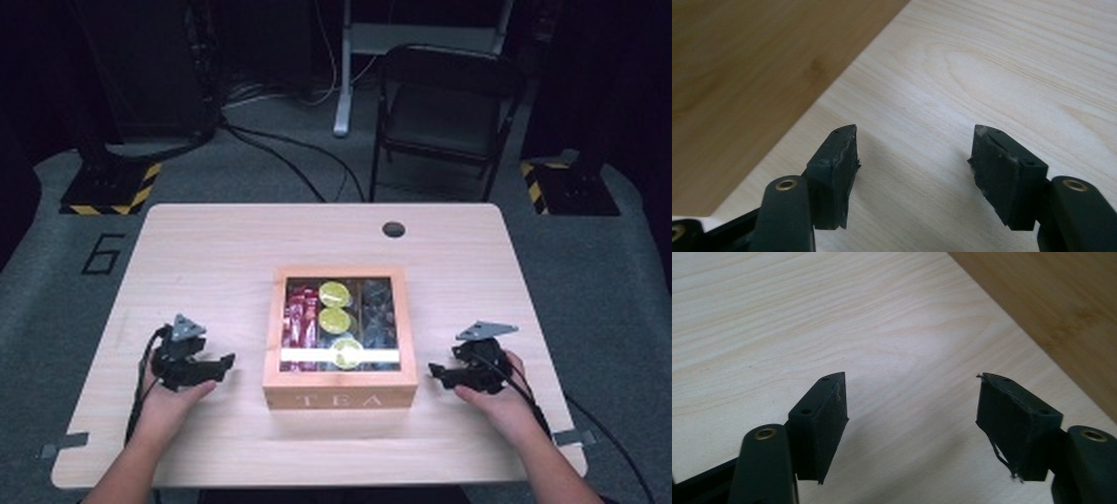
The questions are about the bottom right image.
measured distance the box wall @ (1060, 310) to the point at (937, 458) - 10.0 centimeters
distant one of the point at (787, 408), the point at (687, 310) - the point at (687, 310)
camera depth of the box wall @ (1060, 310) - 11.9 centimeters
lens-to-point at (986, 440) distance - 11.4 centimeters
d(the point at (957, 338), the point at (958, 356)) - 1.3 centimeters
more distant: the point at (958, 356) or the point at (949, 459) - the point at (958, 356)
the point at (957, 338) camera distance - 14.1 centimeters
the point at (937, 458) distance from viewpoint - 11.0 centimeters
